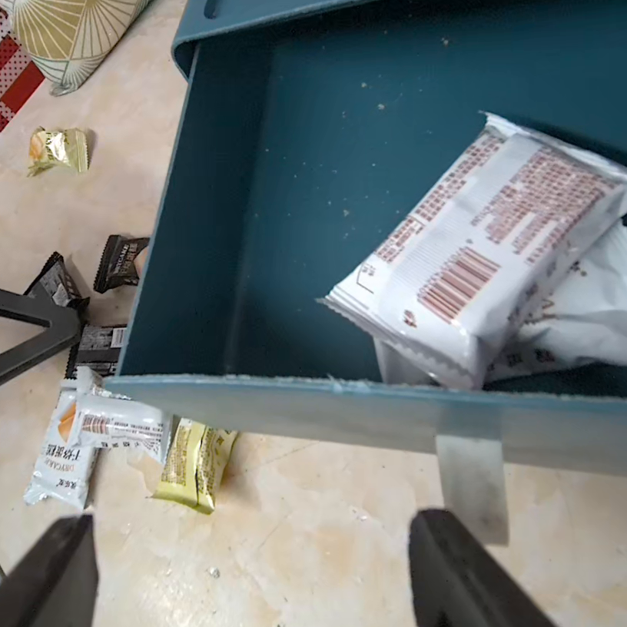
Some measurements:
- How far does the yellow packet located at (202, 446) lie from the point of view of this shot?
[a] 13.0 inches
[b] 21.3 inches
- a
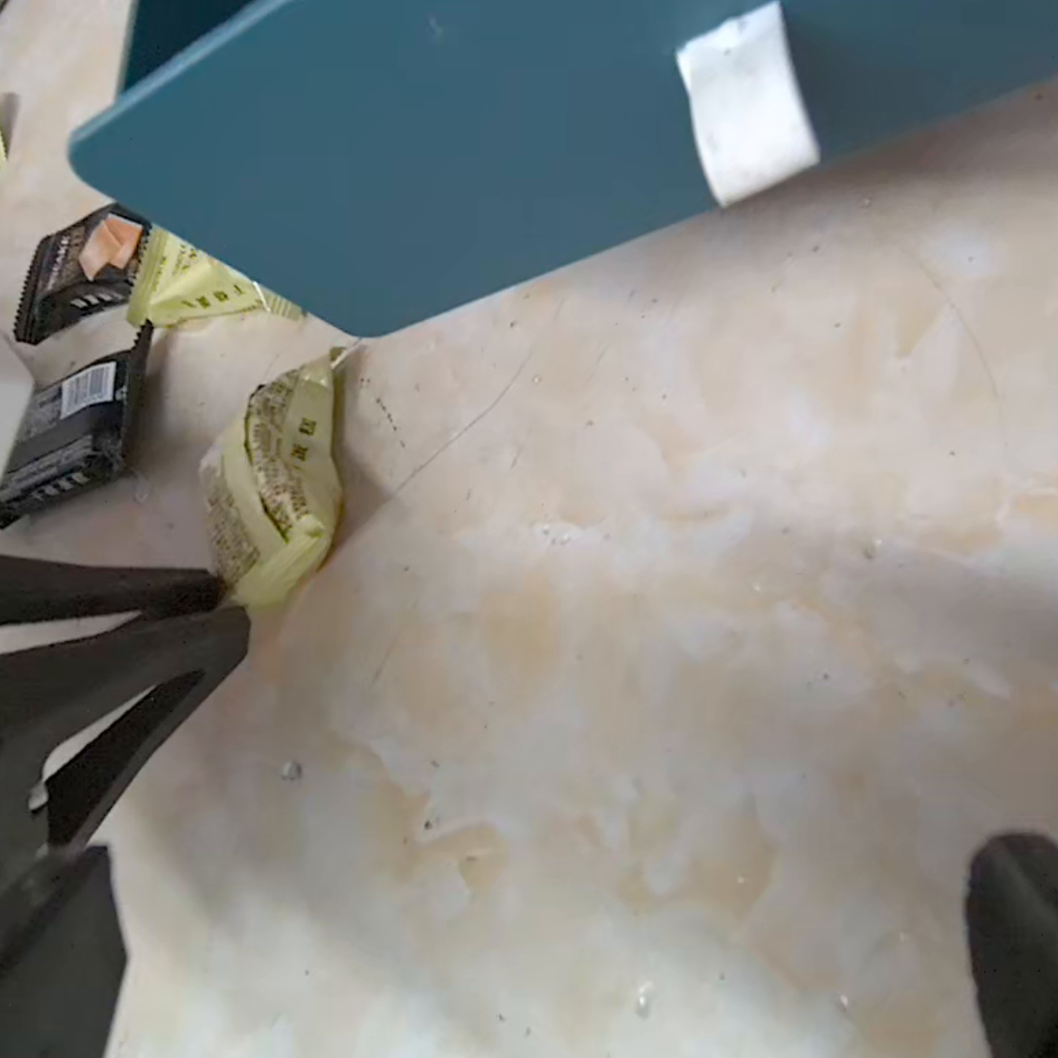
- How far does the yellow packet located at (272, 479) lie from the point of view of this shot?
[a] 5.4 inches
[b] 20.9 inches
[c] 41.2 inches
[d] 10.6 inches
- d
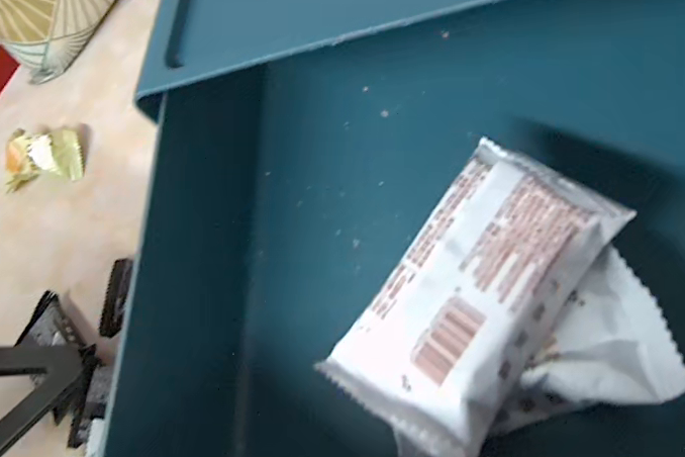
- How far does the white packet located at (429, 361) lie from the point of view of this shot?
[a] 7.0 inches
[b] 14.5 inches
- a
